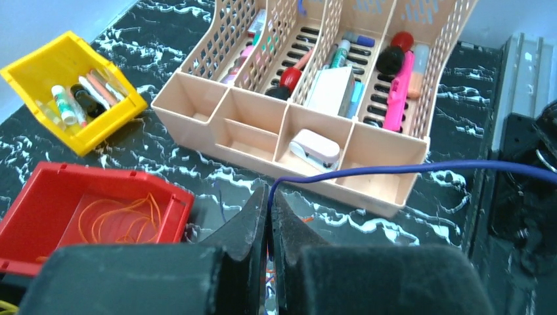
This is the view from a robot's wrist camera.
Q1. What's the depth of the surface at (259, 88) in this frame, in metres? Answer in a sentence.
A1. Along the camera's viewing axis, the surface at (259, 88) is 0.457 m out.

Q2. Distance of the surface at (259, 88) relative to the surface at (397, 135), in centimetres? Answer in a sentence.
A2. The straight-line distance between the surface at (397, 135) and the surface at (259, 88) is 23.1 cm.

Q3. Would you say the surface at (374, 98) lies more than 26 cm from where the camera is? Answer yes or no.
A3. yes

